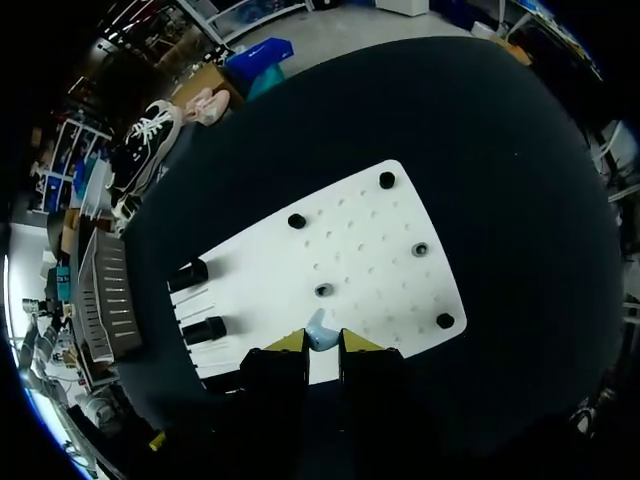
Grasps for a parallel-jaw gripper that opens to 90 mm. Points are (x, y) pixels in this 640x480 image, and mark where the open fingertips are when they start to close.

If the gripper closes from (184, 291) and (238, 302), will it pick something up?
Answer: No

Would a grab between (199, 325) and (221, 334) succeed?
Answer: No

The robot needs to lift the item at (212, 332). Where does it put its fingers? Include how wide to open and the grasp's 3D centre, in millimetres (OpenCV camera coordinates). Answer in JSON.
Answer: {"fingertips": [[203, 310], [217, 348]], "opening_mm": 43, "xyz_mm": [-120, 82, 188]}

